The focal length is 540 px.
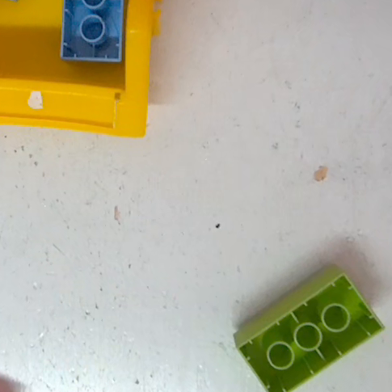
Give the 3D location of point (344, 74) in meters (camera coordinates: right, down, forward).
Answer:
(0.073, -0.060, 0.299)

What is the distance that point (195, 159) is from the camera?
30.1 centimetres

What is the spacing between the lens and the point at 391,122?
11.87 inches

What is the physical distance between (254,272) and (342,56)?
0.116m

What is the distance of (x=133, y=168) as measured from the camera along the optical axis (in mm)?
301

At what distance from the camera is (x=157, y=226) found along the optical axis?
304 mm

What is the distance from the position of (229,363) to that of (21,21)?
0.693 ft

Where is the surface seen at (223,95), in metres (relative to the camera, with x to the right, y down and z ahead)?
(0.012, -0.052, 0.298)

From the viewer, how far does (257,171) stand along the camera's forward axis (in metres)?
0.302

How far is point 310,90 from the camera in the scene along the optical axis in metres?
0.299

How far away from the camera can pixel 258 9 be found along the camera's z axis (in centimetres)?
29.4

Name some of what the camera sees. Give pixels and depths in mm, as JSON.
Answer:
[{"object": "lone green brick", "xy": [309, 332], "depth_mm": 295}]

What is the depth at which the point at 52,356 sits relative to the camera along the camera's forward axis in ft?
1.018
